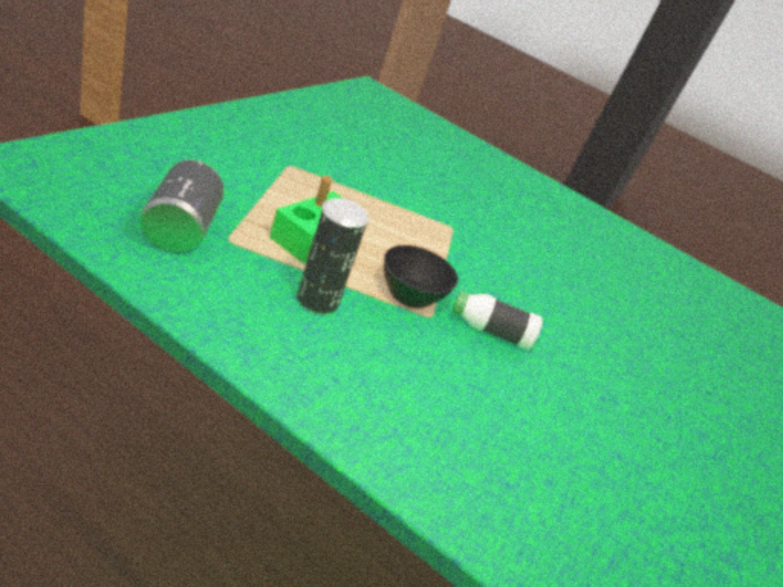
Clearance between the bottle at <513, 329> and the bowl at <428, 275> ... 0.9 centimeters
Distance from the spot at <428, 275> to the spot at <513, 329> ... 13.7 centimeters
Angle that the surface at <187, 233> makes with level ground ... 90°
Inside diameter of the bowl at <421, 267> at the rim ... 9.7 centimeters
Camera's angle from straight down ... 56°
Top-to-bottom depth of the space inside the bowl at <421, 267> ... 4.1 centimeters
